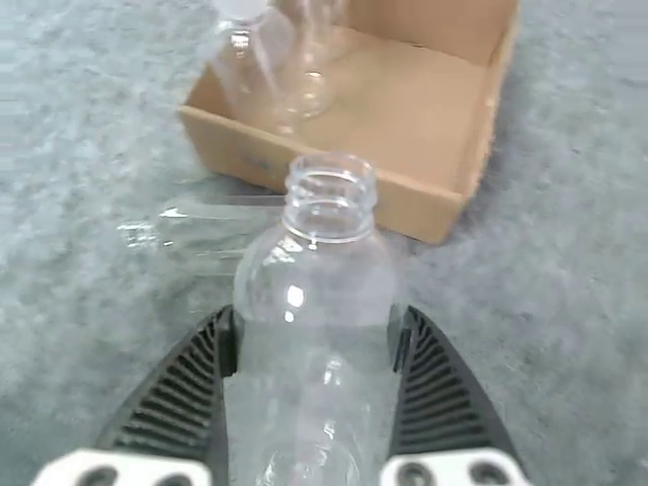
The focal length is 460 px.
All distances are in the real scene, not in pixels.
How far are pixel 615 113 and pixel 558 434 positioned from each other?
19.9 centimetres

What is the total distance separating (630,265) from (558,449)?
0.106 metres

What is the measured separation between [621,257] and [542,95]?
0.115 meters

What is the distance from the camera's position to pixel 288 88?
32.3 centimetres

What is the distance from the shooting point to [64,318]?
250 mm

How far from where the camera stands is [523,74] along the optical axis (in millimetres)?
306

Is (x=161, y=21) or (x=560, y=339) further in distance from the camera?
(x=161, y=21)

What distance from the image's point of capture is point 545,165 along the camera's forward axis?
0.886ft

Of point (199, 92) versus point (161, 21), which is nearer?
point (199, 92)

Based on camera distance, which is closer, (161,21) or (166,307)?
(166,307)

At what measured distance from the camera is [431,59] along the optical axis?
33.7 centimetres

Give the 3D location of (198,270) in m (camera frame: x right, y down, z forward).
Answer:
(-0.076, 0.015, 0.258)

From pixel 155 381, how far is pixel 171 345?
15.1 cm

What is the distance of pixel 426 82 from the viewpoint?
0.327 meters

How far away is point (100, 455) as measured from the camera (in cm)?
7.6

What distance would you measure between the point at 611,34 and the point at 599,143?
0.113 meters

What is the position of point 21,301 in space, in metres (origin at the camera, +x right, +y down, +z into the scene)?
(-0.177, 0.032, 0.259)

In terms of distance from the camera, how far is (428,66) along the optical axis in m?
0.334

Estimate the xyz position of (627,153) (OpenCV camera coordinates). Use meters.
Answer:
(0.176, -0.054, 0.274)

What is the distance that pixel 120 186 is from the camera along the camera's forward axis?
11.39 inches

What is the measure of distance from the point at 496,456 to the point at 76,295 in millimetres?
247
